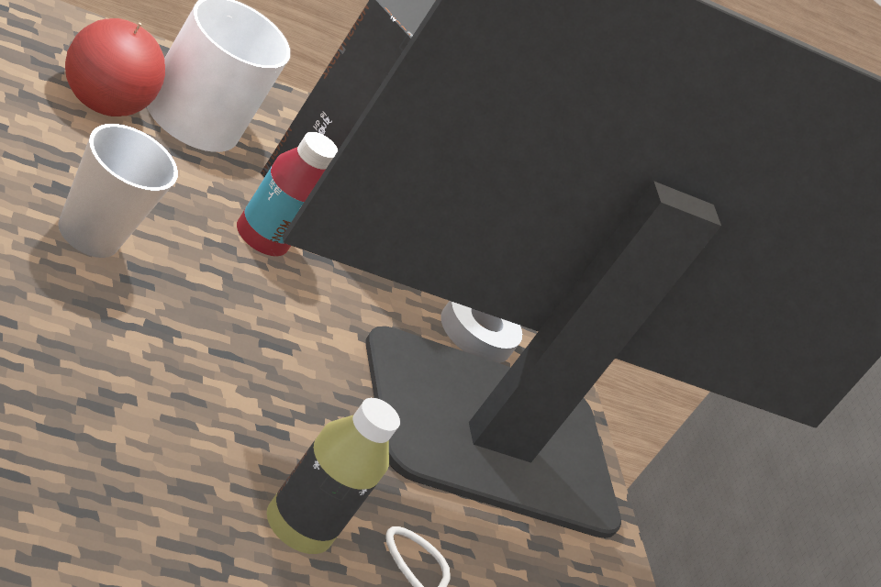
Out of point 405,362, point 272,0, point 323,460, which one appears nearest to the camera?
point 323,460

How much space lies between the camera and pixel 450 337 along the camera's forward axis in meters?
1.787

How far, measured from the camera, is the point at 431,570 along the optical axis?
61.21 inches

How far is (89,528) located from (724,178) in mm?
531

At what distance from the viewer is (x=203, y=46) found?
1.746 m

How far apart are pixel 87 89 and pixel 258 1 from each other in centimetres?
167.5

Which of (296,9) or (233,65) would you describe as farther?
(296,9)

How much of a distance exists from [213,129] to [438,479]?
378mm

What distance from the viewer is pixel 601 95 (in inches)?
58.96

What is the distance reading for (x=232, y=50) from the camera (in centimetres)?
183.6

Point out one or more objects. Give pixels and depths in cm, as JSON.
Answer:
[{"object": "bottle", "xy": [333, 478], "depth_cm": 145.4}, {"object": "monitor", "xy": [606, 229], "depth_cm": 158.2}]

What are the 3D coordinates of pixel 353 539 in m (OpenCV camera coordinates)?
(-0.063, 0.179, 1.533)

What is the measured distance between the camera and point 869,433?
207.6 cm

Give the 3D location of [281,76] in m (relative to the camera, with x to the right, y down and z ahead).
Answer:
(-0.244, -0.333, 3.234)

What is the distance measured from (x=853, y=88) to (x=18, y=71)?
2.237 feet

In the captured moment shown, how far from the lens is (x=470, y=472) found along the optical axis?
164.8cm

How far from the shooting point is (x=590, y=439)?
1.769 m

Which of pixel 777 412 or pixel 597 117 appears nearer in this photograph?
pixel 597 117
